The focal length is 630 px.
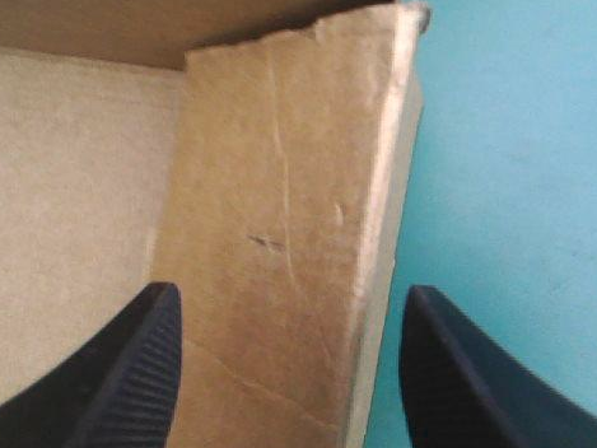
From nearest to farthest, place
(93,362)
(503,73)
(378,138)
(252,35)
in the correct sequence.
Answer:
(93,362) → (378,138) → (252,35) → (503,73)

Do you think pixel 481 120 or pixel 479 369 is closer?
pixel 479 369

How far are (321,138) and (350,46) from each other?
22mm

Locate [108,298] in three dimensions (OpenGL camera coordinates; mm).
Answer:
(-75, -29, -253)

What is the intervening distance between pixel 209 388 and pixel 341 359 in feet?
0.167

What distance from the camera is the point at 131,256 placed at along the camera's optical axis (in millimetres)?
251

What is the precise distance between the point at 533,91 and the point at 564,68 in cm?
1.3

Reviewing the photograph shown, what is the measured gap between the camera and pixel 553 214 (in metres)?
0.221

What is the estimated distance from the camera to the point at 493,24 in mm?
225

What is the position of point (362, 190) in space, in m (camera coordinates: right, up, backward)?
(0.014, 0.007, -0.134)

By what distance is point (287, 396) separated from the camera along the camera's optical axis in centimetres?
15.1

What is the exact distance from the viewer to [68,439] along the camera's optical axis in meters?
0.071

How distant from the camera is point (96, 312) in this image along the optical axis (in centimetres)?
25.4

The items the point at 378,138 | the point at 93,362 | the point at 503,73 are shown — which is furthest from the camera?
the point at 503,73

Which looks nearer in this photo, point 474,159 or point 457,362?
point 457,362

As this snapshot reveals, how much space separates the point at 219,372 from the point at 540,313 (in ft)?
0.380

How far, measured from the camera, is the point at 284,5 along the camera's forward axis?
0.149 metres

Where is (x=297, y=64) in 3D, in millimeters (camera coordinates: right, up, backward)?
(0, 39, -152)

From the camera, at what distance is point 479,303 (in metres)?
0.226

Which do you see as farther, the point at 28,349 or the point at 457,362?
the point at 28,349

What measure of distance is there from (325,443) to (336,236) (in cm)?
4.5

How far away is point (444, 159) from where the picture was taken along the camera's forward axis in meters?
0.230

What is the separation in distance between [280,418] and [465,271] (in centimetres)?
10.2
